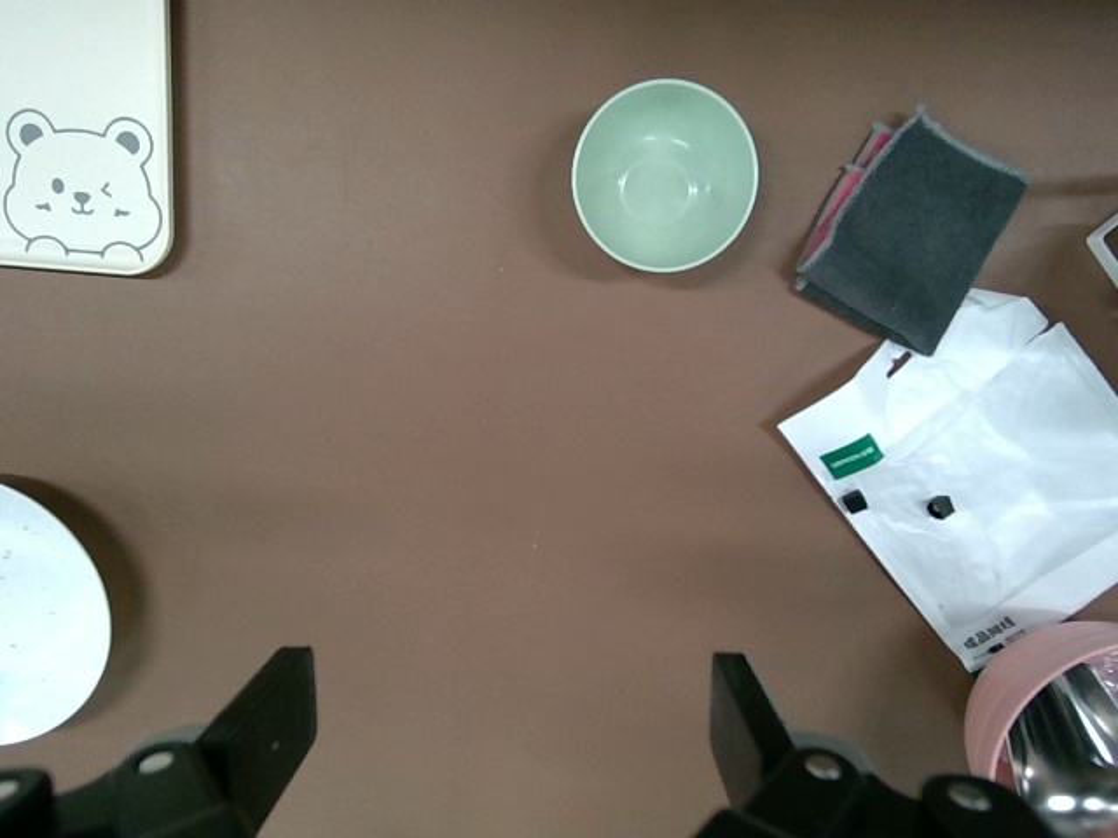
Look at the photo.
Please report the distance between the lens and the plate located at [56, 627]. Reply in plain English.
Somewhere near 53.8 cm.

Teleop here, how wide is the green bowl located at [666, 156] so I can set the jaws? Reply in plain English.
Maybe 12.1 cm.

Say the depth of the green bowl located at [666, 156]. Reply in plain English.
I'd say 47.4 cm.

